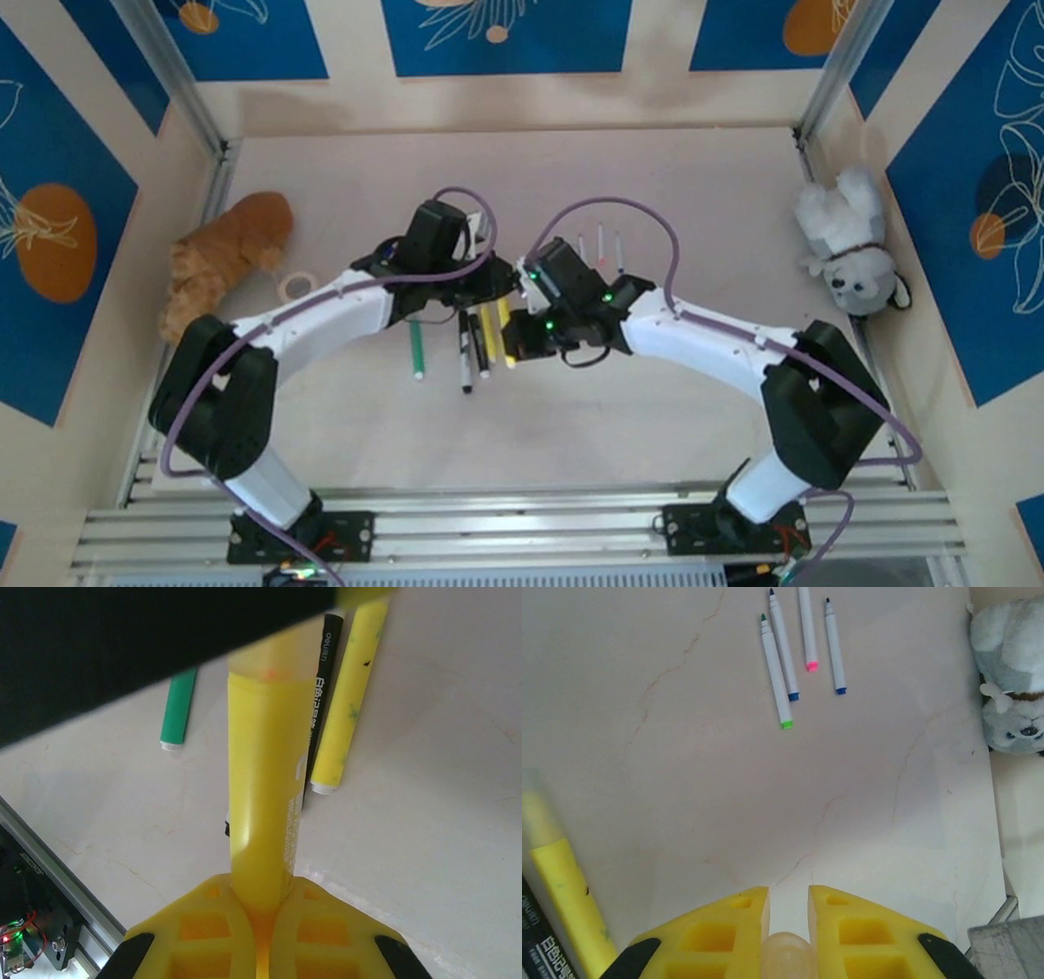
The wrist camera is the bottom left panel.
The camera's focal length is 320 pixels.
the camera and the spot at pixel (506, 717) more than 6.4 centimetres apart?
Yes.
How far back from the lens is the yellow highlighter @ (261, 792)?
Approx. 6.3 centimetres.
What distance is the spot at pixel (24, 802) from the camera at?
Approx. 36.4 centimetres.
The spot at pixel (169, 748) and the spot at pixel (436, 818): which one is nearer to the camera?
The spot at pixel (436, 818).
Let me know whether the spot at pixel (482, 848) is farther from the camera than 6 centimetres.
Yes.
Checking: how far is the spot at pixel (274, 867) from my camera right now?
Approx. 7.1 centimetres.
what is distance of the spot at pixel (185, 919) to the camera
Approx. 6.9 centimetres.
